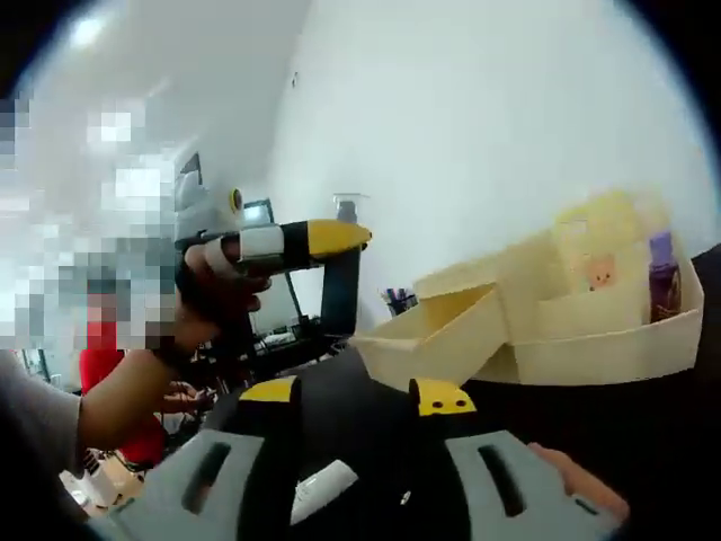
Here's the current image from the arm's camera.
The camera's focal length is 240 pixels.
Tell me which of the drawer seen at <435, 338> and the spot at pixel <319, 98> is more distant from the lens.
the spot at pixel <319, 98>

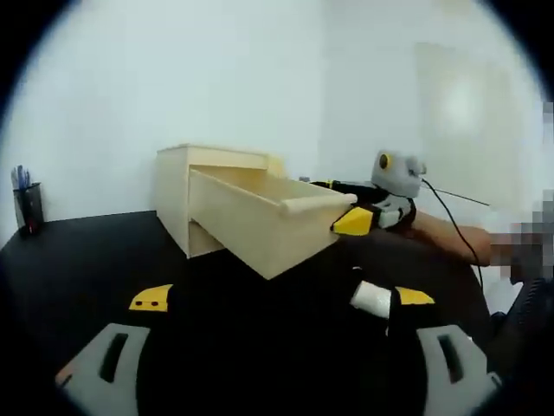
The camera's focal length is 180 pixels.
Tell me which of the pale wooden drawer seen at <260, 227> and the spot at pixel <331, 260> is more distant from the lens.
the spot at pixel <331, 260>

